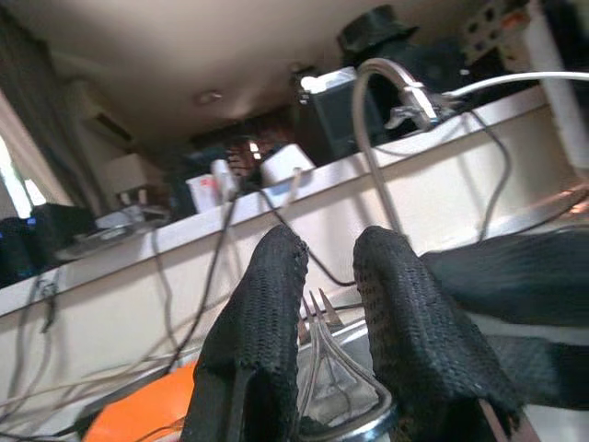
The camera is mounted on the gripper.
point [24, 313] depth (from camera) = 22.0in
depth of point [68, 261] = 21.7in
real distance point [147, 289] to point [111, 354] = 4.5in
